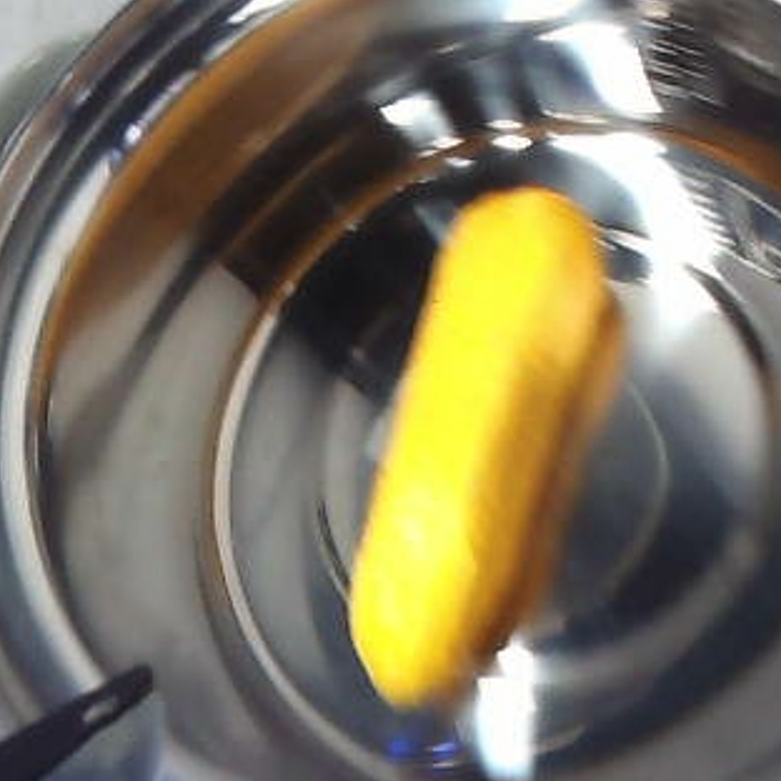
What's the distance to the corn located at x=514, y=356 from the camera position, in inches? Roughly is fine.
Its depth is about 11in.

